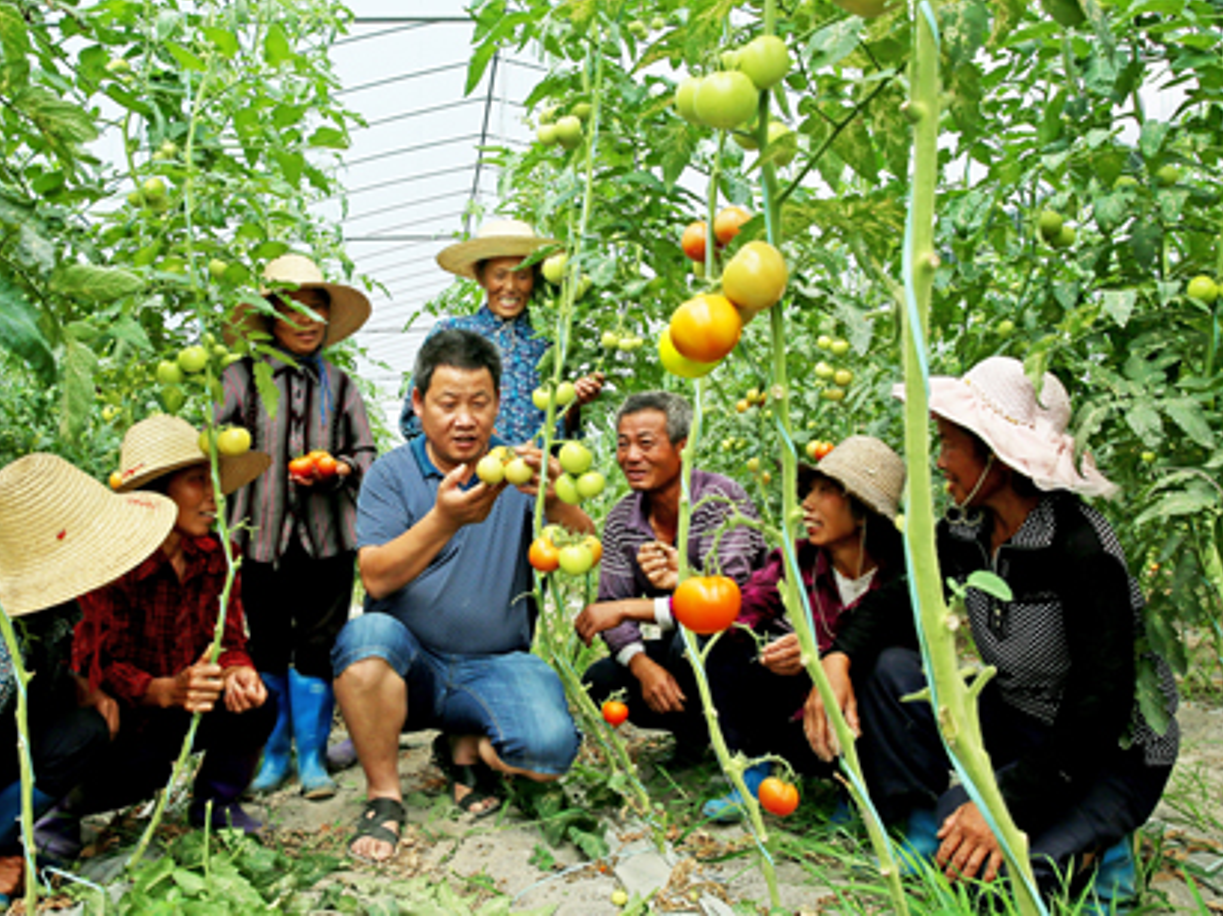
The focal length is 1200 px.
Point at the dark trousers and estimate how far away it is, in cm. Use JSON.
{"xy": [1007, 739], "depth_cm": 197.0}
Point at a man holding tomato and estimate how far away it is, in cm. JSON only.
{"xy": [447, 605], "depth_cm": 241.7}
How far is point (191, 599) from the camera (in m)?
2.279
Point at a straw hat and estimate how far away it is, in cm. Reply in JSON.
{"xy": [1019, 423], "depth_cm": 184.1}
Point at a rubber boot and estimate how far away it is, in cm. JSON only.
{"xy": [310, 733], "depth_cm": 265.2}
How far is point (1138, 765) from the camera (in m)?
1.824
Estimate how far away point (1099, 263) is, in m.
1.881
